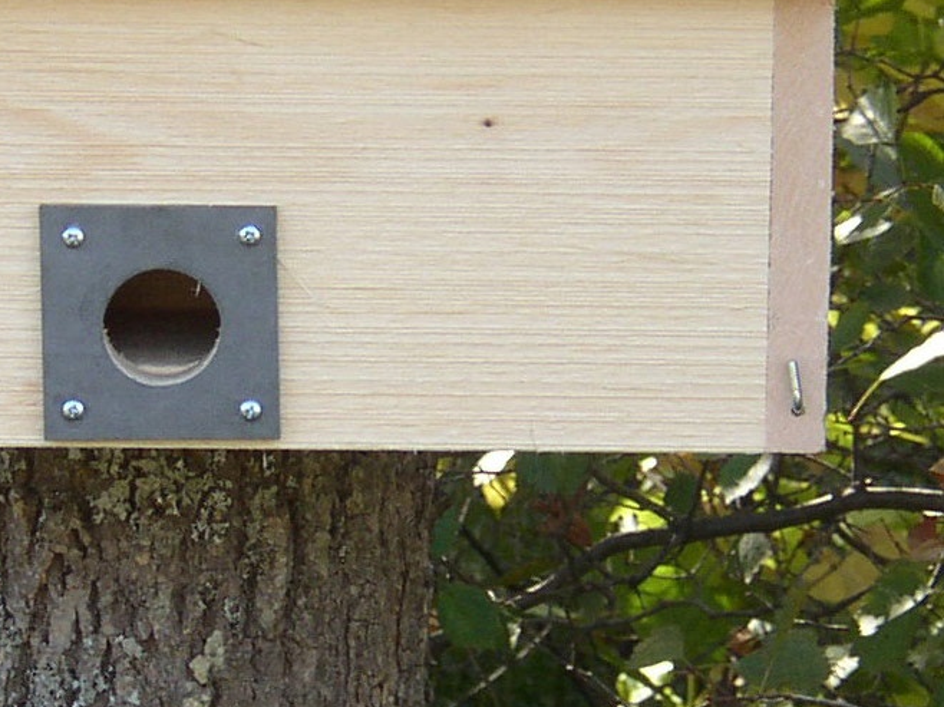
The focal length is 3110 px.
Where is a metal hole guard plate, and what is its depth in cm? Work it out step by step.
Position in the image: (125, 254)
Opposite edges: (73, 204), (244, 440)
Apparent size = sqrt((244 - 73)^2 + (440 - 204)^2) = 291 px
Actual size ≈ 9.4 cm
Depth = focal length * actual size / apparent size = 3110 * 9.4 / 291 = 100.5 cm
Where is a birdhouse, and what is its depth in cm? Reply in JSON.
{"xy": [162, 112], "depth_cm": 100.6}
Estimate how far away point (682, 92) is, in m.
1.00
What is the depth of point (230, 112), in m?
1.01
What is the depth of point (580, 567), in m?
1.69
